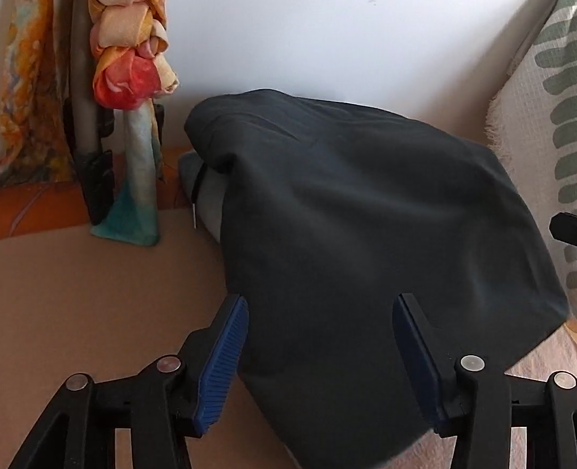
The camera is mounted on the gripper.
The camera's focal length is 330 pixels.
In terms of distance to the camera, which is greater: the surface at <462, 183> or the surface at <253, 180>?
the surface at <462, 183>
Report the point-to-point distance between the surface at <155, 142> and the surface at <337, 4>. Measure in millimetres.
195 mm
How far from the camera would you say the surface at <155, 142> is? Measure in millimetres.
190 mm
